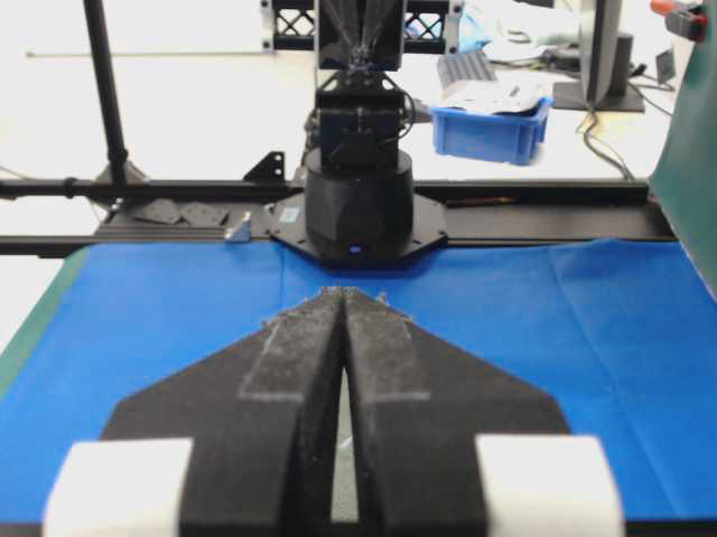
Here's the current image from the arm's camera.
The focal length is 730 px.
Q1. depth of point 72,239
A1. approx. 79.1 cm

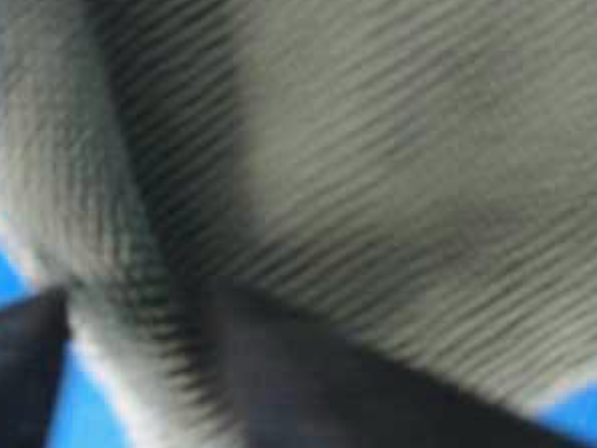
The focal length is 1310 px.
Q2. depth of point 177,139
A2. approx. 16.4 cm

